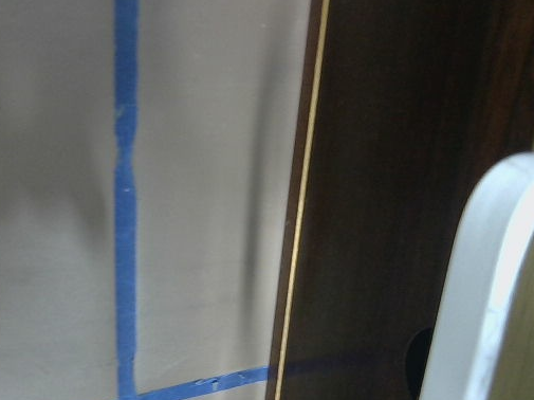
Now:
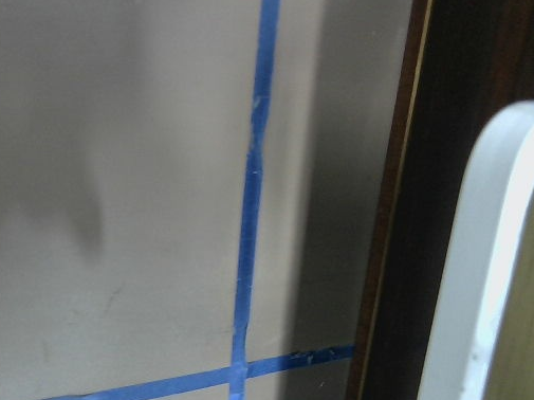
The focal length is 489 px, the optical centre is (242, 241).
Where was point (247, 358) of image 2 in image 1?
[138, 390]
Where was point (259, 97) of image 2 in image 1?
[123, 106]
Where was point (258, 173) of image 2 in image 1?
[130, 190]
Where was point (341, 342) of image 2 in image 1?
[252, 365]
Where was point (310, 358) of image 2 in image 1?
[215, 384]
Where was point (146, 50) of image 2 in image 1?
out of view
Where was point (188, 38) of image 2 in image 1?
[22, 42]
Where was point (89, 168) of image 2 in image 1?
out of view
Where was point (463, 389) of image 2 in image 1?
moved
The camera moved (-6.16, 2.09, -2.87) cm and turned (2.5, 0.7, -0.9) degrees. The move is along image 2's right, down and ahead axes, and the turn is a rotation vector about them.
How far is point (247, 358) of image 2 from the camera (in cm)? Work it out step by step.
Same point in image 1: (138, 390)
Lens distortion: small
Without the rotation = (138, 390) rotated by (-2.5, -0.7, 0.9) degrees = (128, 412)
Parallax in x = 128 - 247 = -119 px
Pixels from centre = 128 - 242 = -114 px
Depth = (focal length * move right - pixels from centre * move ahead) / parallax = (489 * (-6.16) - (-114) * (-2.87)) / (-119) = (-3012.24 - 327.18) / (-119) = -3339.42 / (-119) = 28.1 cm
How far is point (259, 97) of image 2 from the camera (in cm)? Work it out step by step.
Same point in image 1: (123, 106)
Lens distortion: small
Without the rotation = (123, 106) rotated by (-2.5, -0.7, 0.9) degrees = (120, 126)
Parallax in x = 120 - 259 = -139 px
Pixels from centre = 120 - 242 = -122 px
Depth = (focal length * move right - pixels from centre * move ahead) / parallax = (489 * (-6.16) - (-122) * (-2.87)) / (-139) = (-3012.24 - 350.14) / (-139) = -3362.38 / (-139) = 24.2 cm
